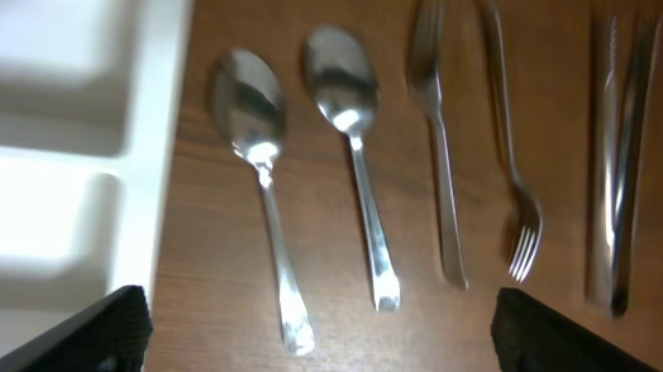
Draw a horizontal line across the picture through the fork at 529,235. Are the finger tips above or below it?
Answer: Below.
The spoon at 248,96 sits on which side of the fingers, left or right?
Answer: Left.
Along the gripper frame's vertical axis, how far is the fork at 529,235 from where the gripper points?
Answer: 4.1 inches down.
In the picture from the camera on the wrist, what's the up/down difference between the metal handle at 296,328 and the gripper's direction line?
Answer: 5.4 inches down.
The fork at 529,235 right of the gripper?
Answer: Yes.
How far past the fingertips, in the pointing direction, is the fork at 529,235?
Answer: Approx. 6.9 inches.
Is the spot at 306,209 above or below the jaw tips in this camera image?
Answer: Above.
